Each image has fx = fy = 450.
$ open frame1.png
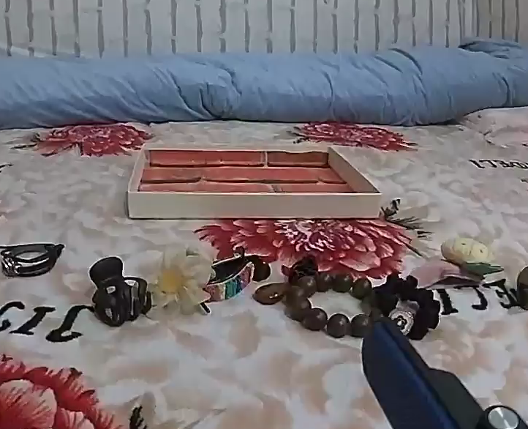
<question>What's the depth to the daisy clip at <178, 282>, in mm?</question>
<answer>~373 millimeters</answer>
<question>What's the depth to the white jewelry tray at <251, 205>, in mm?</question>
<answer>~556 millimeters</answer>
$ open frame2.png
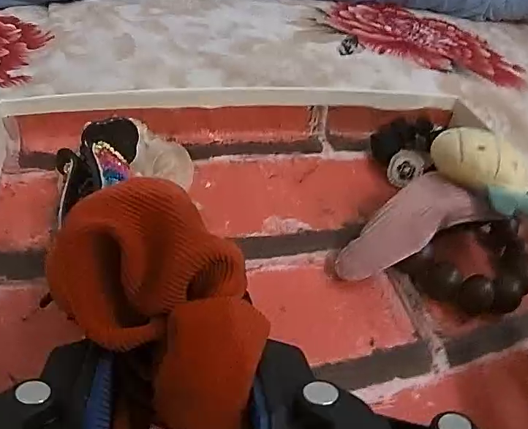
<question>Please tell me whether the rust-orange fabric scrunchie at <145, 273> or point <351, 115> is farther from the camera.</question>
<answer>point <351, 115></answer>
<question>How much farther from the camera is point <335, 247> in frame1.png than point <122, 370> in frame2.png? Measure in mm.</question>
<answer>419 millimeters</answer>
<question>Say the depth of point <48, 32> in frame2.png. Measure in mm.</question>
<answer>~406 millimeters</answer>
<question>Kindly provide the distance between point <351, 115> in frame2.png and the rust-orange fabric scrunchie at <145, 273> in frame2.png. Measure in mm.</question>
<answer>~245 millimeters</answer>
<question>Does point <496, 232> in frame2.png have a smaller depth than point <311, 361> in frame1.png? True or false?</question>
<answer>true</answer>
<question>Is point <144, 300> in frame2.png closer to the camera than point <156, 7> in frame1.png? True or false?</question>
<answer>true</answer>
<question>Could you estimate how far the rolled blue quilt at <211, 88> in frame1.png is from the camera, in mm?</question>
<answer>~1050 millimeters</answer>
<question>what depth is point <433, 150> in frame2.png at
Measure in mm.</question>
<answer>~234 millimeters</answer>
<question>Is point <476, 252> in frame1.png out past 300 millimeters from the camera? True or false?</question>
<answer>true</answer>
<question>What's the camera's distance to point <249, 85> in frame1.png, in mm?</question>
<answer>~1076 millimeters</answer>
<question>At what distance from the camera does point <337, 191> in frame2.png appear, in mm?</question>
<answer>~263 millimeters</answer>
